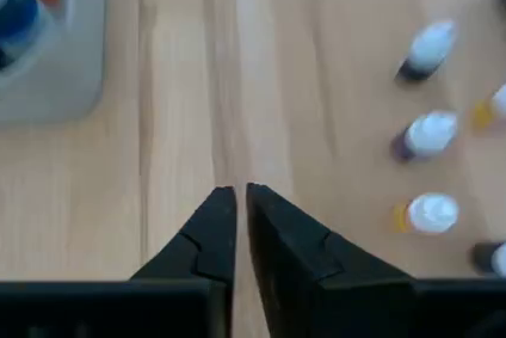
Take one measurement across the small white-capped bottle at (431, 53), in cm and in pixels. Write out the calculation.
Real size ≈ 1.9 cm
Edge pixels: (412, 41), (443, 61)
Size in the image = √((443 − 412)² + (61 − 41)²) = 37 px
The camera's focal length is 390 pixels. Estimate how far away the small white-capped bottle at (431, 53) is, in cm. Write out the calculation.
Distance = focal length × real size ÷ size in the image = 390 × 1.9 ÷ 37 = 20.0 cm
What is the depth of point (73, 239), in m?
0.23
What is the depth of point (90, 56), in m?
0.24
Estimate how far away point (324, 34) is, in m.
0.24
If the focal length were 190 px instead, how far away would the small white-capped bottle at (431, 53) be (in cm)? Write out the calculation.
Distance = focal length × real size ÷ size in the image = 190 × 1.9 ÷ 37 = 9.8 cm
